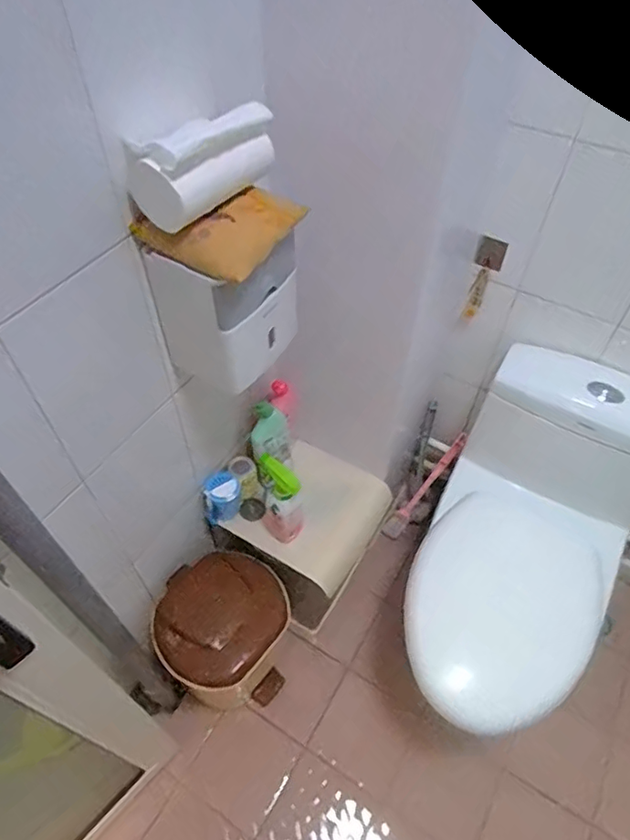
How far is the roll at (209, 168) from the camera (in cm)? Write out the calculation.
Edges: (128, 195), (273, 146)
Physical size parallel to the image plane: about 19.4 cm
Size in the image = sqrt((273 - 128)^2 + (195 - 146)^2) = 153 px
Focal length: about 550 px
Depth = focal length * physical size / size in the image = 550 * 19.4 / 153 = 69.7 cm
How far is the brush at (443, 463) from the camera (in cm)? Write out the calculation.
Edges: (466, 437), (384, 535)
Physical size parallel to the image plane: about 36.0 cm
Size in the image = sqrt((466 - 384)^2 + (535 - 437)^2) = 128 px
Depth = focal length * physical size / size in the image = 550 * 36.0 / 128 = 154.7 cm
